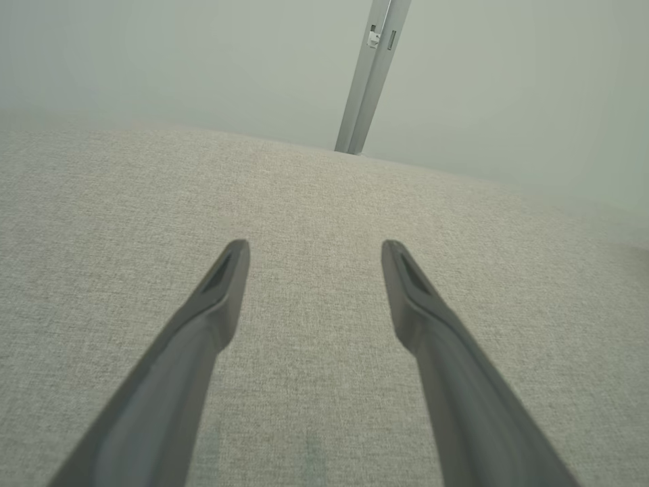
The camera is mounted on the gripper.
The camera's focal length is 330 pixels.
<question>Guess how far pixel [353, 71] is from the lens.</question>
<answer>I'd estimate 66 cm.</answer>
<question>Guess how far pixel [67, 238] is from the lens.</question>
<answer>I'd estimate 21 cm.</answer>
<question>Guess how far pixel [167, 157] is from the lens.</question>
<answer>I'd estimate 32 cm.</answer>
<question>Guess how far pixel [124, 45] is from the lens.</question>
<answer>I'd estimate 59 cm.</answer>
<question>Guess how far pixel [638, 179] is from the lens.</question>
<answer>I'd estimate 89 cm.</answer>
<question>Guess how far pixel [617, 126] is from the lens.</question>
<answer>I'd estimate 79 cm.</answer>
